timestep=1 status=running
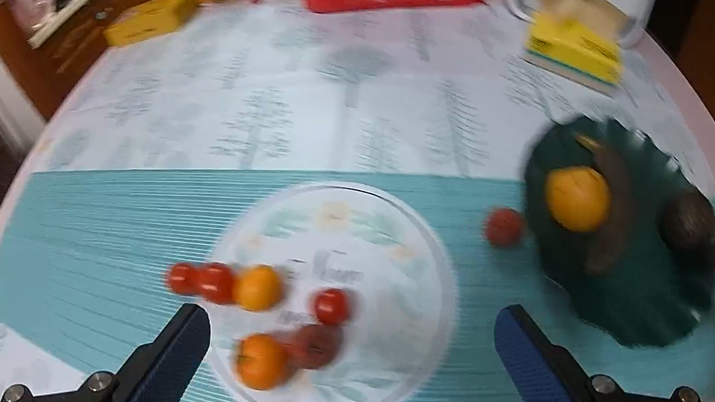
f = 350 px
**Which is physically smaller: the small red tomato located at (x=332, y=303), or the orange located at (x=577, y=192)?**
The small red tomato

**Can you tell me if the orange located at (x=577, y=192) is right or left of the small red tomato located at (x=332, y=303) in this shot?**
Right

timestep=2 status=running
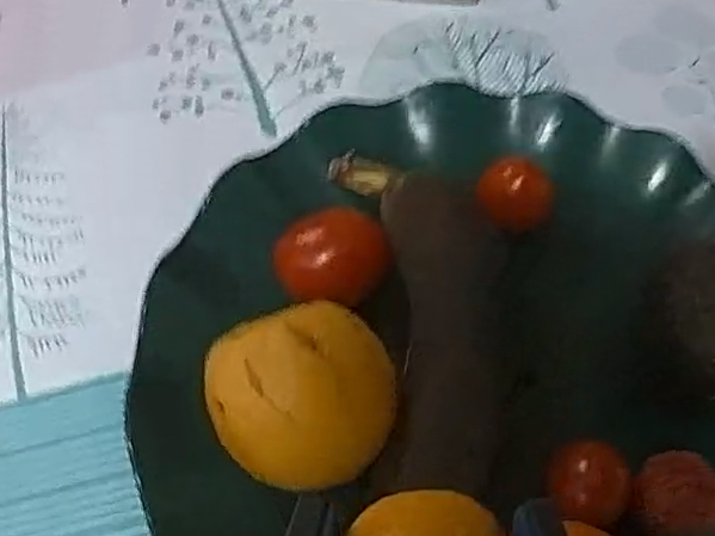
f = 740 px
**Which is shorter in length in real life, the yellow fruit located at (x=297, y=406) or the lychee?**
The lychee

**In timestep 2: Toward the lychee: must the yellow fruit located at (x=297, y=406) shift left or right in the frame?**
Right

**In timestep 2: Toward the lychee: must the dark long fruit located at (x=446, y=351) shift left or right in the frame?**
Right

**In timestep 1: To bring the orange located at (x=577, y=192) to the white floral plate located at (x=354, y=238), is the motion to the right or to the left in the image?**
Left

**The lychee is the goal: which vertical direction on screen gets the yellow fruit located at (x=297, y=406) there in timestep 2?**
Down

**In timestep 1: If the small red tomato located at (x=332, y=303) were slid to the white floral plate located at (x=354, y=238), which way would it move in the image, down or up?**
Up

